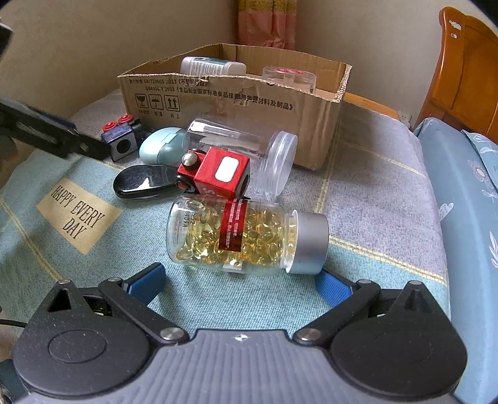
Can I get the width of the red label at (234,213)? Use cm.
1.3
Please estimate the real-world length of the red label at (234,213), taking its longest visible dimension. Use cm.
3.0
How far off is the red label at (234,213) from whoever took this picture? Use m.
0.130
